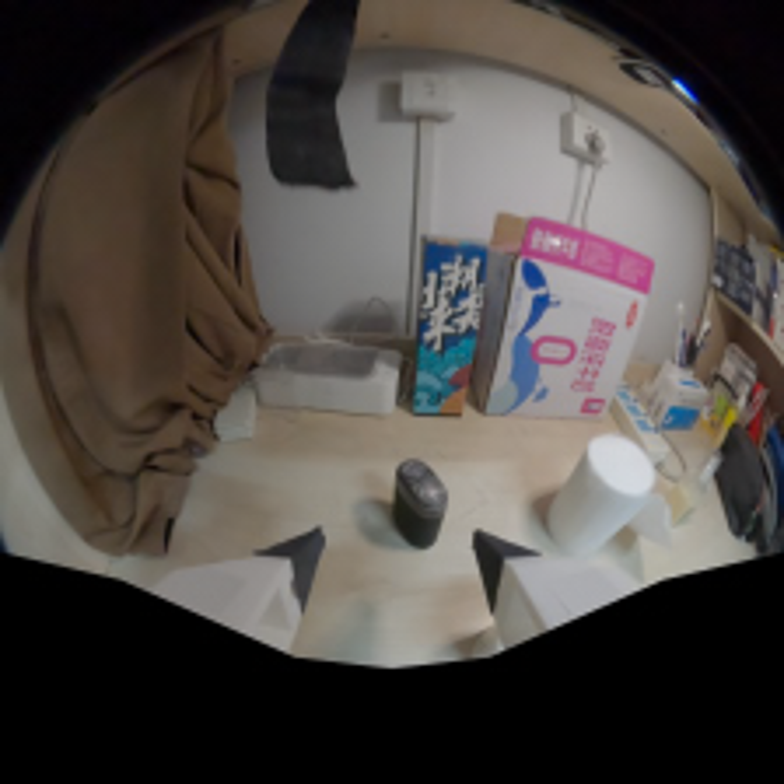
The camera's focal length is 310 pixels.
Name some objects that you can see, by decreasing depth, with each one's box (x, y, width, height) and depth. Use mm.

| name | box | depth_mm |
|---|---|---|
| white rectangular box | [252, 346, 150, 70] | 392 |
| pink and white box | [476, 217, 178, 199] | 352 |
| blue box | [413, 238, 73, 178] | 340 |
| white cylindrical container | [546, 434, 108, 122] | 197 |

